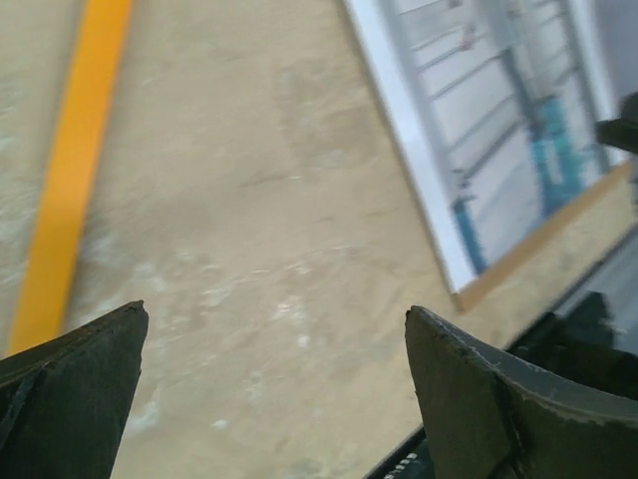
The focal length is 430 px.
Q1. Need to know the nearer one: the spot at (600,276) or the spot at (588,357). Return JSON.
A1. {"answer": "spot at (588,357)"}

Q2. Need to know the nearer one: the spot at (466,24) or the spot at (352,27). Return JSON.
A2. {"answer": "spot at (352,27)"}

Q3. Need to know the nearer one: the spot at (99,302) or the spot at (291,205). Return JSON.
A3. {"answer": "spot at (99,302)"}

